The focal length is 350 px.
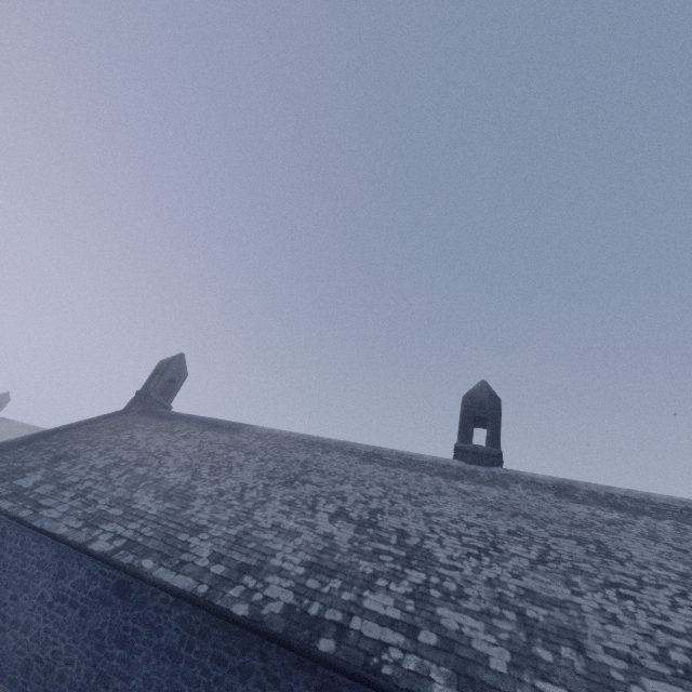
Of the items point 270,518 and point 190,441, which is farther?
point 190,441

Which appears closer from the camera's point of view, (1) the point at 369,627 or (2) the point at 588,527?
(1) the point at 369,627

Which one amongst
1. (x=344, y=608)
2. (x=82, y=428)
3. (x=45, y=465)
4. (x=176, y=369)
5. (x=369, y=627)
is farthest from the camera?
(x=176, y=369)

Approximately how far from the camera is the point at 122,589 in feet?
27.7

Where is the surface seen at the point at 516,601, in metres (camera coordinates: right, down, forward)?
(3.71, 5.57, 7.54)

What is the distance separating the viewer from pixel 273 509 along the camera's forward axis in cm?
1080

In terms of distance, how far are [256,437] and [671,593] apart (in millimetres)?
14866

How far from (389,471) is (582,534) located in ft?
20.5

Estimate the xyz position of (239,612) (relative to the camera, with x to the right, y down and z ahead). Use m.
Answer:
(-2.23, 5.58, 7.24)

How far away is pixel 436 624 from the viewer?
695 centimetres

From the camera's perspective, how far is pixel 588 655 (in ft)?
20.8

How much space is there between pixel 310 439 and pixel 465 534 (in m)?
8.46

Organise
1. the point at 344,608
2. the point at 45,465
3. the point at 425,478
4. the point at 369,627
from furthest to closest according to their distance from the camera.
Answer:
the point at 45,465 → the point at 425,478 → the point at 344,608 → the point at 369,627

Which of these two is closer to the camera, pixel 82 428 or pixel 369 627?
pixel 369 627

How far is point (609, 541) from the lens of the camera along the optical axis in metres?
9.55

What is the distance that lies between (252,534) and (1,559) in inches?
295

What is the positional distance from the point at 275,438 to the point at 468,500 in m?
9.18

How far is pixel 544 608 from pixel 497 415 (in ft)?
26.5

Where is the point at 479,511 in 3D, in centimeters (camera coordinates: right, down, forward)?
(422, 525, 1095)

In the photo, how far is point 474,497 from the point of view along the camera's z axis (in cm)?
1178

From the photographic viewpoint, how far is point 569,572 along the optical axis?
8.41 meters

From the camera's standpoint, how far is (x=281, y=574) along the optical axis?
8.26m

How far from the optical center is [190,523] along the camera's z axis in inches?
401
